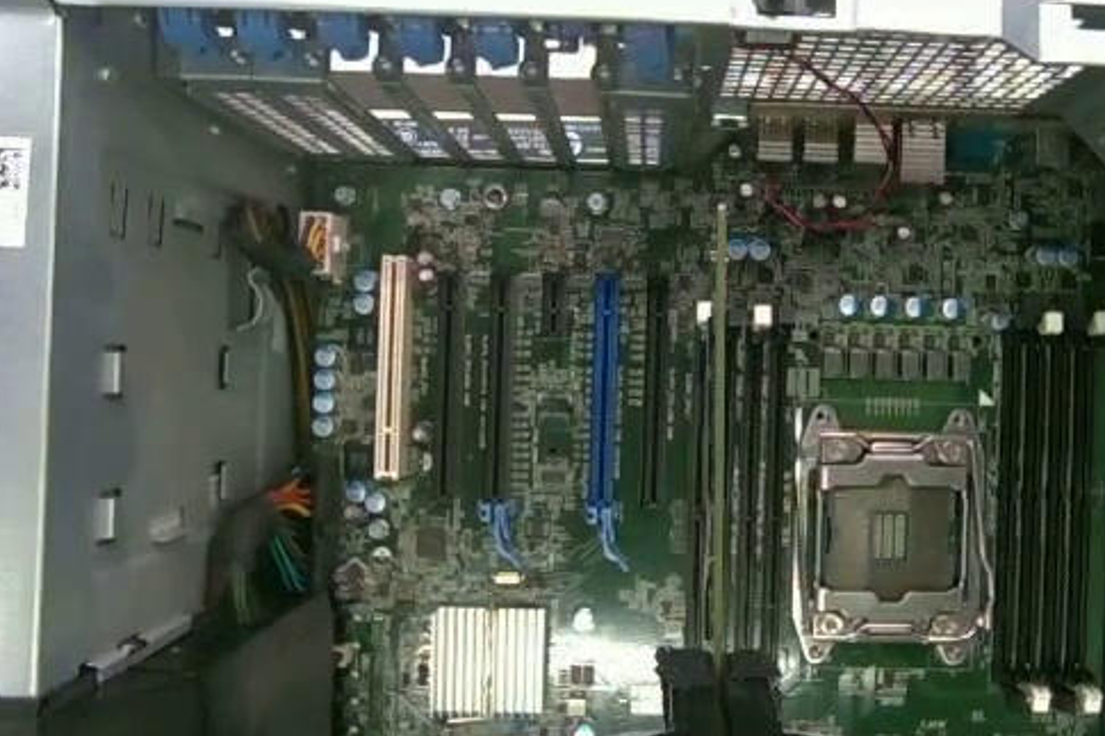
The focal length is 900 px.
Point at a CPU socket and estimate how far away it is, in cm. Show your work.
Pixel: (889, 557)
Opposite edges: (893, 434), (893, 641)
Span in the image = 641 - 434 = 207 px
Real span ≈ 8.3 cm
Distance = focal length * real span / span in the image = 900 * 8.3 / 207 = 36.1 cm
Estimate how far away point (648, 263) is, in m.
0.36
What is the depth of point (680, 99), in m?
0.25
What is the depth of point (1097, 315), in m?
0.35
